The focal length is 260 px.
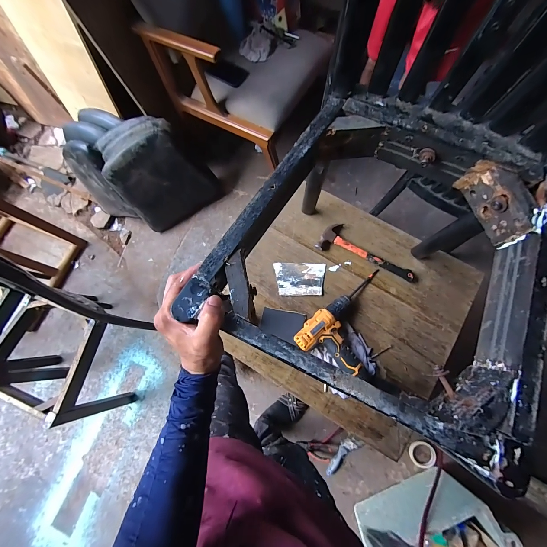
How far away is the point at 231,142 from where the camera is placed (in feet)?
4.21

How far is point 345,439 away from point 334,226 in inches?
36.08

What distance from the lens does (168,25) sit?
0.86m

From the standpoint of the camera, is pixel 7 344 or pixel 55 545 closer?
pixel 7 344

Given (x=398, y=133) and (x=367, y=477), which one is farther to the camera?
(x=367, y=477)

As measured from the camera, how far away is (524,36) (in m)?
0.27

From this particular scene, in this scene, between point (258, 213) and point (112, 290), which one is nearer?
point (258, 213)

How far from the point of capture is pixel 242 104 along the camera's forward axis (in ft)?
3.30

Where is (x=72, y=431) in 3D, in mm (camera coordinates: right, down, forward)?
(-985, 773, 1275)

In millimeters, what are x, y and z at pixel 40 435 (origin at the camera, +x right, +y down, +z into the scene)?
(-1168, 815, 1305)

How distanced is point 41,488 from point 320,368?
1.74 meters

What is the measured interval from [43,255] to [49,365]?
0.66m

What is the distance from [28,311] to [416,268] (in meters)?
1.42

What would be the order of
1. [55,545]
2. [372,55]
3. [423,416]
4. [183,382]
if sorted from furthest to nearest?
[55,545] → [372,55] → [183,382] → [423,416]

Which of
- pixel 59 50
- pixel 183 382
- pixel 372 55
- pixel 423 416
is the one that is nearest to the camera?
pixel 423 416

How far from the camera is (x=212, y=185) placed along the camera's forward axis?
4.447 feet

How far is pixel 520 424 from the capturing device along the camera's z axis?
0.27m

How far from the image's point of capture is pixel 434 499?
2.821 feet

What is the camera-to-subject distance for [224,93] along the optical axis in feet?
3.32

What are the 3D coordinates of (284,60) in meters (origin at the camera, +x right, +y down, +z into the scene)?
(0.043, -0.804, 0.982)

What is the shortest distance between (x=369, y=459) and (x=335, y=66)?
4.301ft

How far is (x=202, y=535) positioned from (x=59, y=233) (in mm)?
1636

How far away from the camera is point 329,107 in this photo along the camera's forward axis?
0.38 meters
